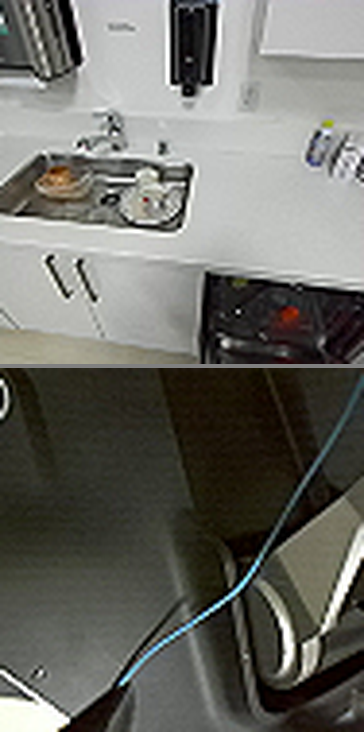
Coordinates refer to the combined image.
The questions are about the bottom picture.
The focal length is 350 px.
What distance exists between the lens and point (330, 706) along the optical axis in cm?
38.8

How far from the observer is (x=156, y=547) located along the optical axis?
13.10 inches

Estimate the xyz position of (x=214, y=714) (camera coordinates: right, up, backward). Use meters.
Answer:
(0.031, -0.157, -0.335)

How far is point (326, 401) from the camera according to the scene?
1.480ft

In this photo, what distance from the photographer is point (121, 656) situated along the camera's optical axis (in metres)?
0.313

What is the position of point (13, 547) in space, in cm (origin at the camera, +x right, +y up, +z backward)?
(-14.0, 0.2, -29.3)

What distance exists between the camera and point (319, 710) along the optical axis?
379 mm

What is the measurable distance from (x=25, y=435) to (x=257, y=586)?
0.237m

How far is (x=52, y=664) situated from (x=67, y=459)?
0.178 meters

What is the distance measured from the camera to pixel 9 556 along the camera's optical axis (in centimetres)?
29.1

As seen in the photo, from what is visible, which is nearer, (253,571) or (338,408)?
(253,571)

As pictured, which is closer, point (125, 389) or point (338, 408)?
point (125, 389)

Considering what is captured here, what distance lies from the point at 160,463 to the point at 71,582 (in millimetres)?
141

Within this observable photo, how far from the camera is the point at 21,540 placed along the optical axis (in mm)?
295

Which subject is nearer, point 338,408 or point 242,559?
point 242,559

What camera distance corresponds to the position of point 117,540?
32.2 centimetres

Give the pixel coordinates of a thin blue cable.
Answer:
[280,521]

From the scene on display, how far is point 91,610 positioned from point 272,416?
1.105ft
